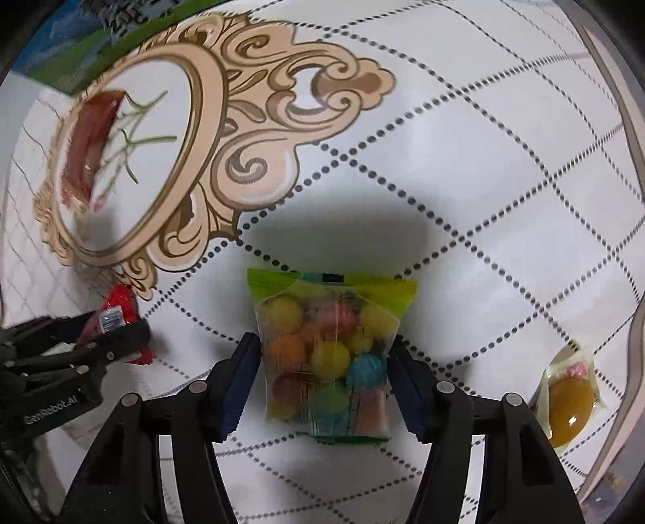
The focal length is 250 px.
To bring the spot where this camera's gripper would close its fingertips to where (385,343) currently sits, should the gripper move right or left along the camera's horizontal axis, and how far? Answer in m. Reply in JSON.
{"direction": "right", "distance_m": 0.024}

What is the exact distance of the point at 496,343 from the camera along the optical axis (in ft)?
0.297

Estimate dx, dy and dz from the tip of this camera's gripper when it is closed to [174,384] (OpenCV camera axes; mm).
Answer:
(-101, 39, 7)

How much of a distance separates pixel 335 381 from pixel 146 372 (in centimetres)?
14.5

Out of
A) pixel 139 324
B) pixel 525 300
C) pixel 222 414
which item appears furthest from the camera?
pixel 139 324

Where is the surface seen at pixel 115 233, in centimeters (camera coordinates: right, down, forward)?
(-13.0, -2.5, 11.6)

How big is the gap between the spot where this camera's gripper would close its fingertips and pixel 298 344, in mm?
38

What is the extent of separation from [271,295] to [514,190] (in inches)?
4.47

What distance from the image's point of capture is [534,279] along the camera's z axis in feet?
0.266

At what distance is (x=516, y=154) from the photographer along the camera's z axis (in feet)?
0.243

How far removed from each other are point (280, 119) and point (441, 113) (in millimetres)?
68

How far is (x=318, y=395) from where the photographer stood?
0.303ft

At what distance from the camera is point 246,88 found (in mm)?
87

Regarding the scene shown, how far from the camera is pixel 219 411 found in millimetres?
62

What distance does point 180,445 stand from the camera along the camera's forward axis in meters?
0.044

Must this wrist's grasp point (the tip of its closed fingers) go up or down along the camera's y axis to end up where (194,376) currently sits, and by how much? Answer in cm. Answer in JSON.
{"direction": "down", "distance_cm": 2.8}

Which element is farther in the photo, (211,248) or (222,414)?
(211,248)

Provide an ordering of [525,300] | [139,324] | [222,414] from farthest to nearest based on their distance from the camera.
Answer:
[139,324] > [525,300] > [222,414]

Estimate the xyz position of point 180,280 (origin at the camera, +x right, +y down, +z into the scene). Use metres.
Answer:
(-0.074, 0.004, 0.117)

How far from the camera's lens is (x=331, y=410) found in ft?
0.300

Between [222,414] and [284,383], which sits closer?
[222,414]

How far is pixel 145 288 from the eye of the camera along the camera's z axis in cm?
12.2

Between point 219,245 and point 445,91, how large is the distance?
12.4 centimetres

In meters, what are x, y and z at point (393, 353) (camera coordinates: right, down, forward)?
(0.029, 0.032, 0.092)

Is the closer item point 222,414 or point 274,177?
point 222,414

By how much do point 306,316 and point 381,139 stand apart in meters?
0.077
